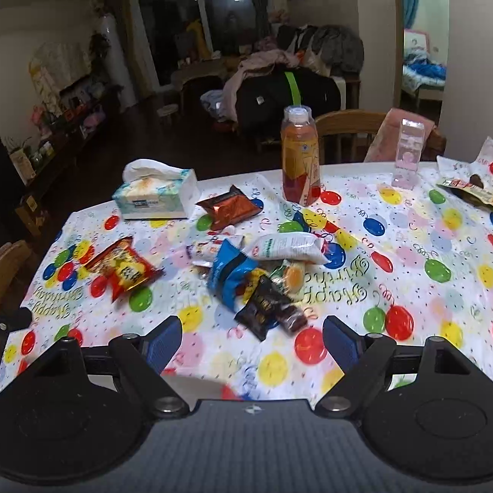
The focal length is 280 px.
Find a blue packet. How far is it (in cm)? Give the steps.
Location: (231, 267)
Edge pixels: (218, 297), (240, 251)
Apparent span = √((240 - 218)² + (297 - 251)²) = 51 px
Physical span ≈ 7.3 cm
Distance from the camera = focal length × physical span / apparent span = 280 × 7.3 / 51 = 40.1 cm
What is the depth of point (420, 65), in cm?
250.5
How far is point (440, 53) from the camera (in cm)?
288.5
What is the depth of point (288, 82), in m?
1.603
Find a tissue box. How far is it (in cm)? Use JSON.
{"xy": [149, 197], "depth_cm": 51.7}
